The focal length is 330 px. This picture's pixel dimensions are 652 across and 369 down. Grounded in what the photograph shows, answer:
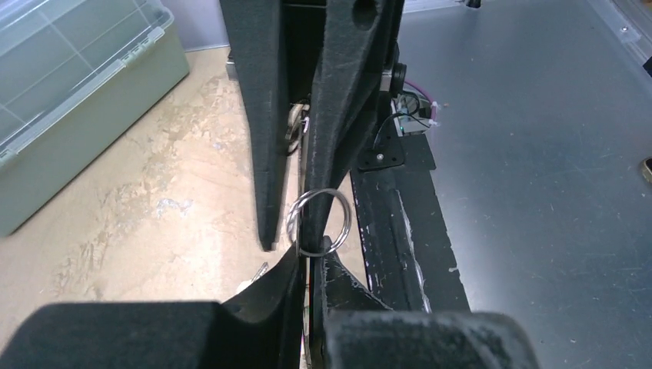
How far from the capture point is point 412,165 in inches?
19.02

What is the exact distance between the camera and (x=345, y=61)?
0.100 m

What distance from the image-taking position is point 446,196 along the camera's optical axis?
1.495 feet

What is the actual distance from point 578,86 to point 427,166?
30.2cm

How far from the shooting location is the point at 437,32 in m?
0.621

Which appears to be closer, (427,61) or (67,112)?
(67,112)

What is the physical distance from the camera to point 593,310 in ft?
1.224

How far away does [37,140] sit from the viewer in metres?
0.431

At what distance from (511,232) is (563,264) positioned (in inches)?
2.65

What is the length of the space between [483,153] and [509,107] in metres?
0.105

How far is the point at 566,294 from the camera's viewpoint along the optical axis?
38.4cm

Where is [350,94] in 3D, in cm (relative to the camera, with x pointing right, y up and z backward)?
(0.6, 2.9, -10.3)

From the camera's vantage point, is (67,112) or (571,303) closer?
(571,303)

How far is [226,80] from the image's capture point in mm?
608

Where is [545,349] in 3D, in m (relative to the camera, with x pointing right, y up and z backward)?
(0.235, -0.178, -0.358)

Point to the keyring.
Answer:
(291, 221)

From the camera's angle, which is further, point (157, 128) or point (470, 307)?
point (157, 128)

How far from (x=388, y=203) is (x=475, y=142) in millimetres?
168
